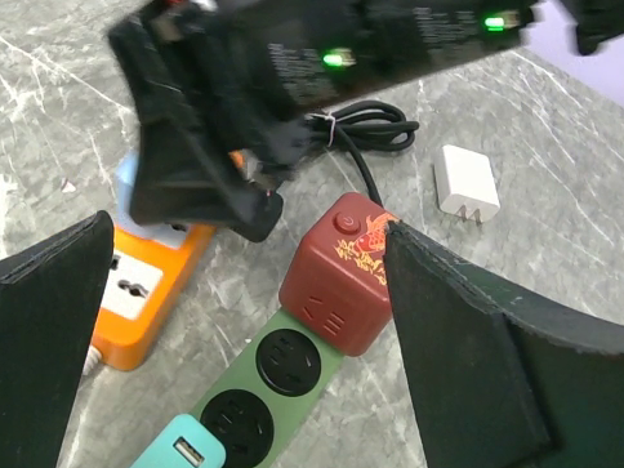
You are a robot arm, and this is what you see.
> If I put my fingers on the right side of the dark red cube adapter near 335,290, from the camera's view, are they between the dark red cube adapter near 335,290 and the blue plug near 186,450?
no
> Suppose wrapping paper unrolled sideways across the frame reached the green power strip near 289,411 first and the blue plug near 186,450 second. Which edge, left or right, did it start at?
right
